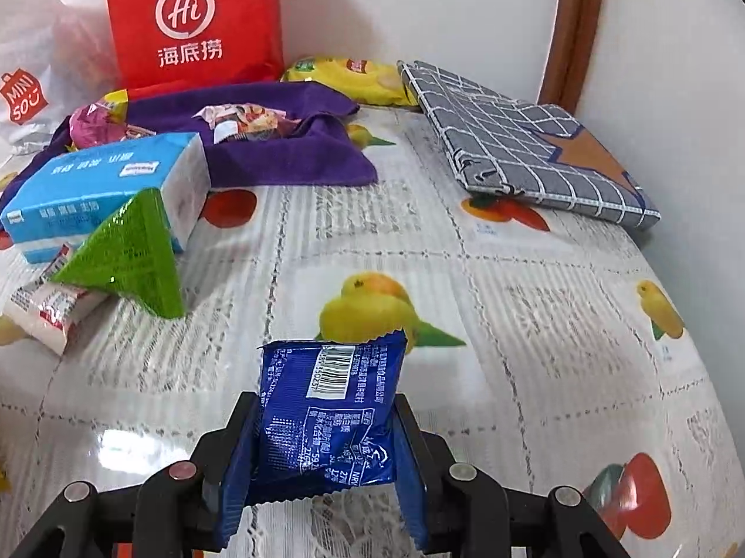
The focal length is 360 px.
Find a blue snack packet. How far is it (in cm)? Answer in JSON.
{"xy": [327, 395], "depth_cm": 10.7}
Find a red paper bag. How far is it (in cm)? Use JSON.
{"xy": [206, 38], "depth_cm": 34.3}
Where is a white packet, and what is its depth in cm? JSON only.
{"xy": [46, 308], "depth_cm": 16.8}
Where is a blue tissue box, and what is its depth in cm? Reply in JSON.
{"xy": [79, 189], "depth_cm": 18.9}
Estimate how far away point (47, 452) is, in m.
0.13
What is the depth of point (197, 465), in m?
0.08
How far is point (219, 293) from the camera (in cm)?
20.4
